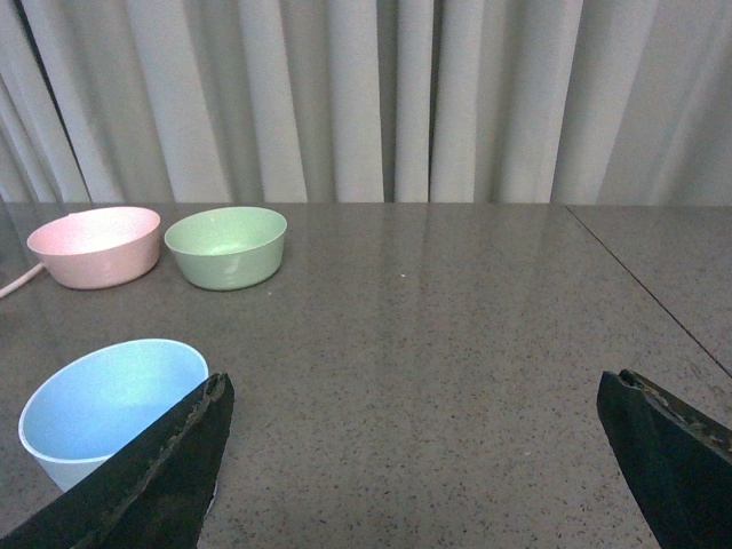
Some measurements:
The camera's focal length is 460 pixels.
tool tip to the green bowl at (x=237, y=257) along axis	29 centimeters.
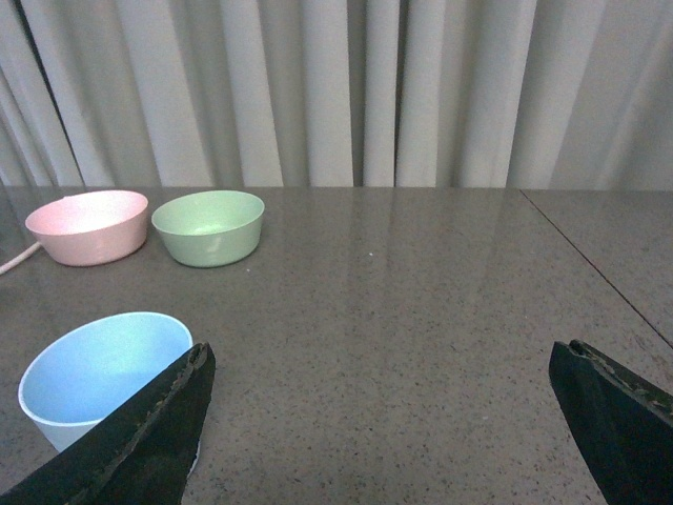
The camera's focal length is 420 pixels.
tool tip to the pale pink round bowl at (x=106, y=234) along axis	30 centimeters.
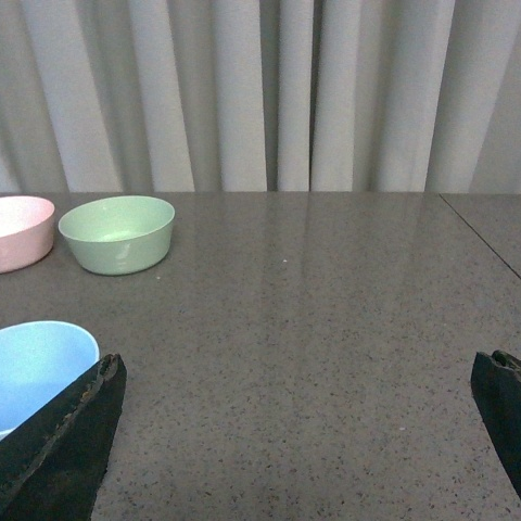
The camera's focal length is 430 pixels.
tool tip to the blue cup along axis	10 centimeters.
